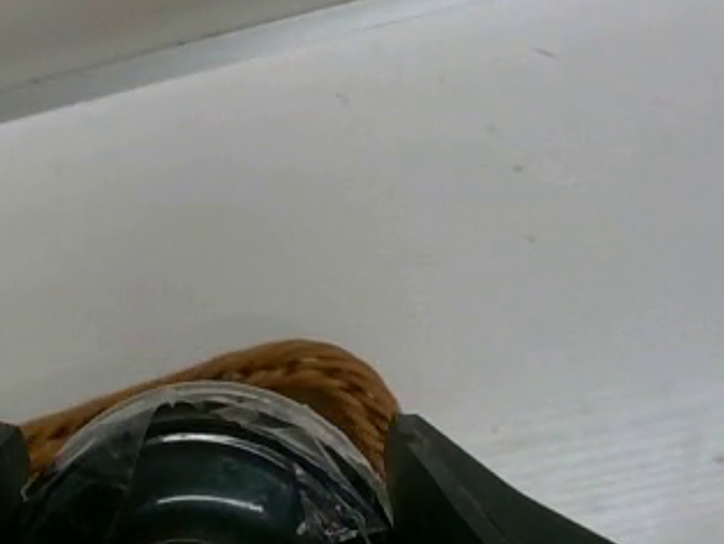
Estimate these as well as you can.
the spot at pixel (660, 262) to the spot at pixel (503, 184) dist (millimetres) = 69
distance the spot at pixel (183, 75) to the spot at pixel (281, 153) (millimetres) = 67
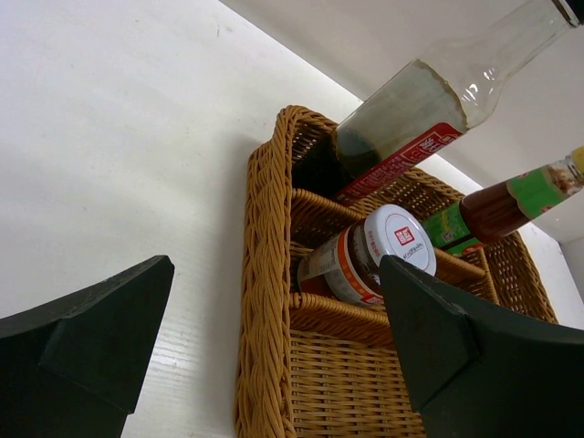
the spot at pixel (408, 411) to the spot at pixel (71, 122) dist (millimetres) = 356
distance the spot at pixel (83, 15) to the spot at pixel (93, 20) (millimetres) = 8
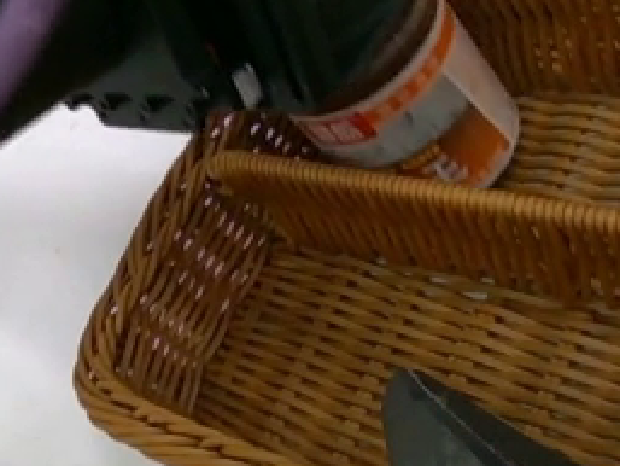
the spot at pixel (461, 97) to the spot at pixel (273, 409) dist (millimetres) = 125
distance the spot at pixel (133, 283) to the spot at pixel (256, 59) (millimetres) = 124
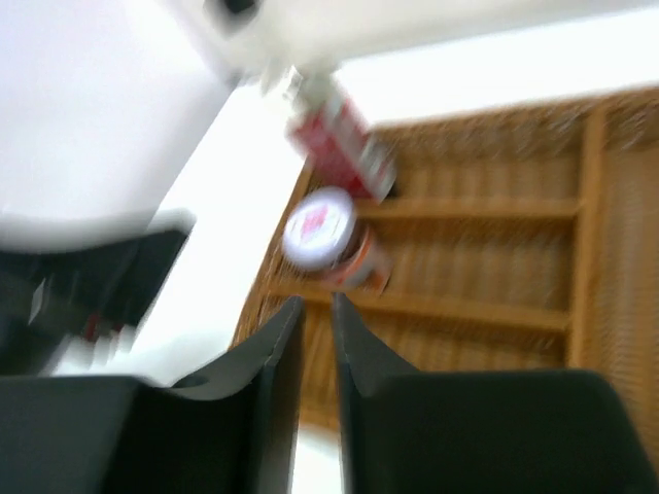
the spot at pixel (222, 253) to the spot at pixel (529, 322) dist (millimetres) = 398
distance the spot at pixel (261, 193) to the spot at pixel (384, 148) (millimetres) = 220
